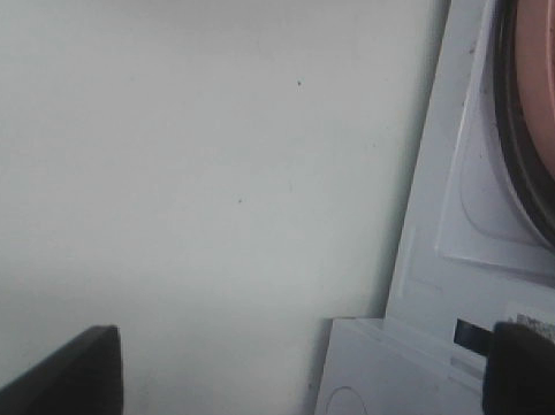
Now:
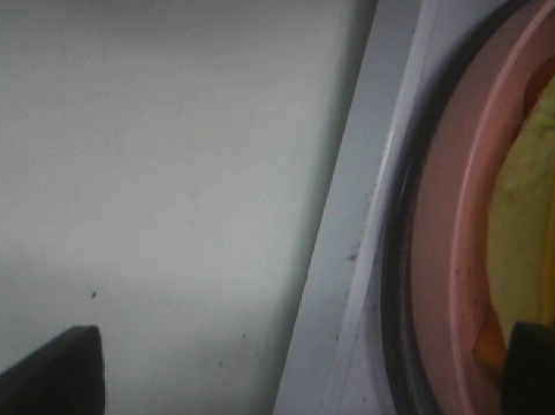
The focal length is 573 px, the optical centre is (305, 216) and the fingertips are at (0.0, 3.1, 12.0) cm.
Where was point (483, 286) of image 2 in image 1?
out of view
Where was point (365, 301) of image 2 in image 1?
[480, 86]
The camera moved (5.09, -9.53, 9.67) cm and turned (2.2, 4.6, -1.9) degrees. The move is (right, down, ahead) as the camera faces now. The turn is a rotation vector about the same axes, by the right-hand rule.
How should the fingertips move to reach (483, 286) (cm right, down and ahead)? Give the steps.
Match in image 1: out of view, so can't triangulate
Estimated depth ≈ 21.8 cm
Right of the camera = (x − centre x) × depth / focal length = (483 − 305) × 21.8 / 573 = 6.8 cm
Down from the camera = (y − centre y) × depth / focal length = (286 − 216) × 21.8 / 573 = 2.7 cm
From the fingertips = (right, down, depth) − fingertips = (6.8, 2.7, 21.8) − (0.0, 3.1, 12.0) = (6.8, -0.4, 9.8) cm
Between the fingers? no
